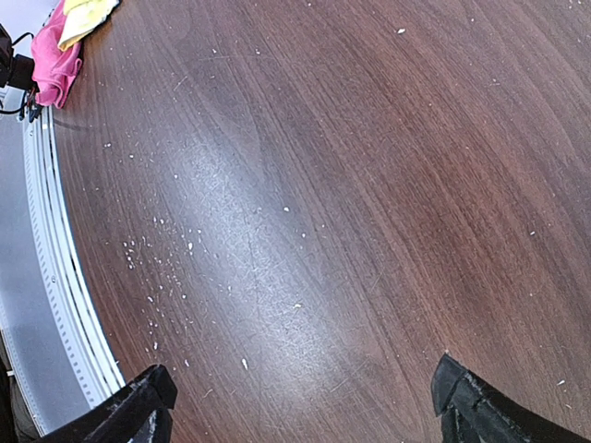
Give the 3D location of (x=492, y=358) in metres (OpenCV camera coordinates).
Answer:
(0.122, 0.088, 0.159)

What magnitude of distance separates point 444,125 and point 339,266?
0.370 feet

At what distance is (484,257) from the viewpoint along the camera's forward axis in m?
0.165

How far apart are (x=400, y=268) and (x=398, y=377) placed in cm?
7.4

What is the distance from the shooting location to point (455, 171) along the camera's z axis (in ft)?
0.567

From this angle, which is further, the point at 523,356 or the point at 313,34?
the point at 313,34

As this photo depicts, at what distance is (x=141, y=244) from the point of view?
270 millimetres

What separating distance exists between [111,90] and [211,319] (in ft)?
0.942

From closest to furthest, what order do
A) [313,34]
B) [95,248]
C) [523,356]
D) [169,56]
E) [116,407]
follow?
[116,407], [523,356], [313,34], [169,56], [95,248]

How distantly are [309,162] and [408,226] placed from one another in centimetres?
7.7

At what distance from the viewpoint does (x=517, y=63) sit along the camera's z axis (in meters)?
0.154

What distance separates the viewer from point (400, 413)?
0.180 metres

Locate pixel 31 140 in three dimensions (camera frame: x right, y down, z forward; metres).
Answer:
(-0.466, -0.137, 0.393)

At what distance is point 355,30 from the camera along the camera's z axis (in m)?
0.197

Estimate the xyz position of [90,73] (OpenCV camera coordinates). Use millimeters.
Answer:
(-289, -201, 331)

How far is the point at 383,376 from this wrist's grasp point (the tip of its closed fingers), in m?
0.119

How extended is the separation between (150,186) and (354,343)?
0.717 feet

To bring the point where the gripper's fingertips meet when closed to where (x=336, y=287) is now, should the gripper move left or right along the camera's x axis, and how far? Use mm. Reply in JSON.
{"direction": "right", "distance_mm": 22}

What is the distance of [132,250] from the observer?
0.903 feet

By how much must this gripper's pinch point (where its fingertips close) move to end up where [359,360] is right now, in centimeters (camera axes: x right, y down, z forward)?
(3.8, 3.9, 10.0)

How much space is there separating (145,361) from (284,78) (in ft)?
0.962

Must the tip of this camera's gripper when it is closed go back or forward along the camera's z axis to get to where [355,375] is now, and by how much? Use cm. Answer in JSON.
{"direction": "forward", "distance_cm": 10.1}

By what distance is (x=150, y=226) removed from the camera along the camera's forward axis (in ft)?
0.869

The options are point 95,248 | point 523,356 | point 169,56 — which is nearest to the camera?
point 523,356

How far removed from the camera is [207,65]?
0.808 feet

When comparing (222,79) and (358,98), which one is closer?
(358,98)
